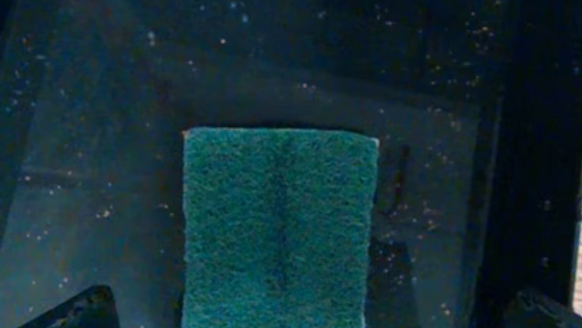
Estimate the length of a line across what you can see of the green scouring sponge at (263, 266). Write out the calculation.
True span ≈ 5.4 cm
Edge pixels: (187, 266), (367, 267)
Span in the image = sqrt((367 - 187)^2 + (267 - 266)^2) = 180 px
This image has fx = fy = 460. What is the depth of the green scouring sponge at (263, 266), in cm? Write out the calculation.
Depth = focal length * true span / span in the image = 460 * 5.4 / 180 = 13.8 cm
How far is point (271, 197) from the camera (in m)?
0.14
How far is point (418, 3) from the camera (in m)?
0.16
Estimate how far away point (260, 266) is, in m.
0.14
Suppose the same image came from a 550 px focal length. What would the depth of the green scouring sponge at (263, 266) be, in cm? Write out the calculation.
Depth = focal length * true span / span in the image = 550 * 5.4 / 180 = 16.5 cm
